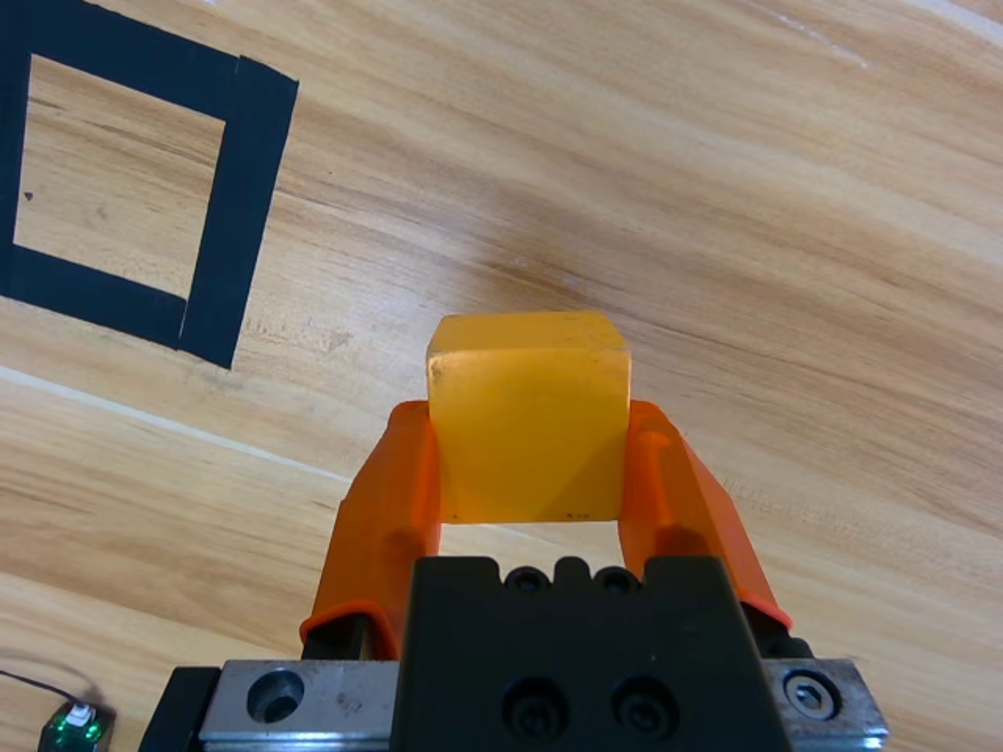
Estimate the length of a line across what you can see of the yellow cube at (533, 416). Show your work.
Real size ≈ 4.1 cm
Edges: (431, 419), (627, 415)
Size in pixels = √((627 − 431)² + (419 − 415)²) = 196 px
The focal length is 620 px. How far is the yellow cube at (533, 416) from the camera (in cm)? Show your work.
Distance = focal length × real size ÷ size in pixels = 620 × 4.1 ÷ 196 = 13.0 cm
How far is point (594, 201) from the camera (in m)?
0.205
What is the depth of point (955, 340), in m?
0.220
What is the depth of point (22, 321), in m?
0.220
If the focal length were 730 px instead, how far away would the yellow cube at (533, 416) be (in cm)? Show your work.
Distance = focal length × real size ÷ size in pixels = 730 × 4.1 ÷ 196 = 15.3 cm
